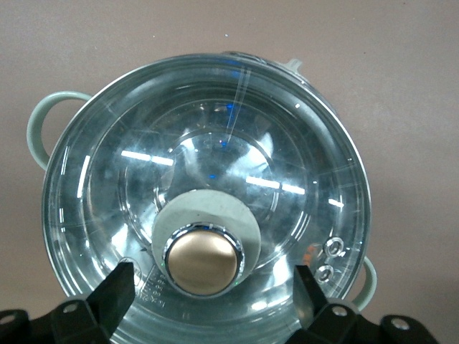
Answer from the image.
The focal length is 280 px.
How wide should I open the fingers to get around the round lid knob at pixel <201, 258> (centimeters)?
I'd put it at 3.8 centimetres.
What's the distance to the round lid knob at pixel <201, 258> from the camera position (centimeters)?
14.4 centimetres, roughly.
